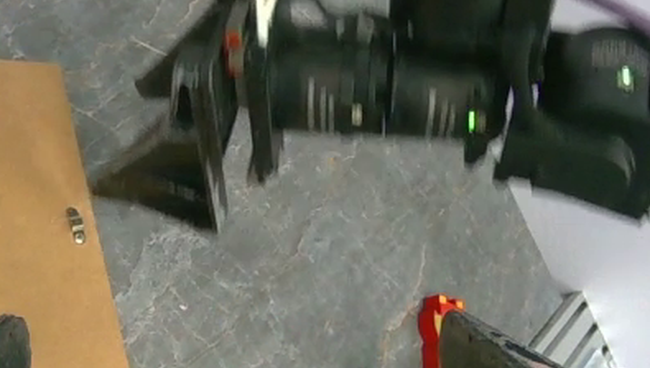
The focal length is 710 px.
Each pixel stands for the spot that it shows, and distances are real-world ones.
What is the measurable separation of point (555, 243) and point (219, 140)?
61.8cm

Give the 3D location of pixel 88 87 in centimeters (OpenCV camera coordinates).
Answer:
(-16.0, -6.5, 46.8)

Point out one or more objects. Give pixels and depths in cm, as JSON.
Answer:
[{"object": "grey table", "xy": [272, 303], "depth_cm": 52.5}]

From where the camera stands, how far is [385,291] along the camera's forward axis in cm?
62.0

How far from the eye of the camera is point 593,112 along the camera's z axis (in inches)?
12.75

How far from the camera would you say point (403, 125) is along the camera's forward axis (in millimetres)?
350

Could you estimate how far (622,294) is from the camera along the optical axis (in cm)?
84.2

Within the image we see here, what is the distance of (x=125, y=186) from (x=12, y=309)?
9.9 centimetres

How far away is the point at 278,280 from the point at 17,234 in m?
0.21

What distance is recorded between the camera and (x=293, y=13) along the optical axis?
1.186 feet

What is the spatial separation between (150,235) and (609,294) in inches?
23.29

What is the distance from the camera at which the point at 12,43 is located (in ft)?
1.44

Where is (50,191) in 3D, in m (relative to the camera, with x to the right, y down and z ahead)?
(-0.166, 0.004, 0.415)

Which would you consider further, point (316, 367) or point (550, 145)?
point (316, 367)

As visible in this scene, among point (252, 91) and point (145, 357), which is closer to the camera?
point (252, 91)

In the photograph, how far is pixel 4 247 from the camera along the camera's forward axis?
386 millimetres

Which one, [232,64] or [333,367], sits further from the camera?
[333,367]

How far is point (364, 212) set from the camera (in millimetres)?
633
